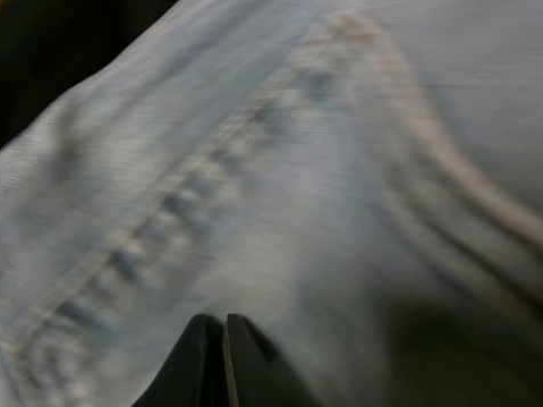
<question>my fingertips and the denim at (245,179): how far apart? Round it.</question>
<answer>4 centimeters</answer>
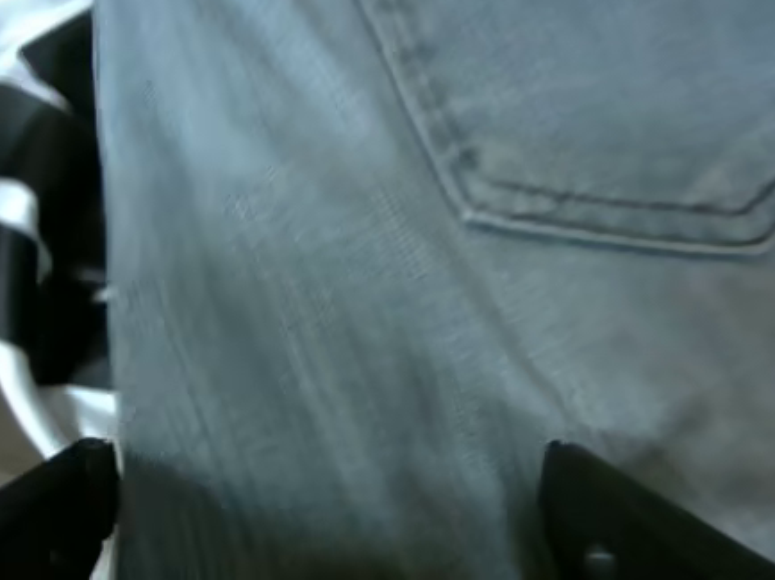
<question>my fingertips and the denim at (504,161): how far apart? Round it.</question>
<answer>9 centimeters</answer>
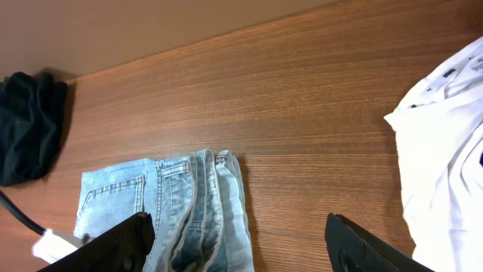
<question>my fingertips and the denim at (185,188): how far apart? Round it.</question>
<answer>25 centimeters</answer>
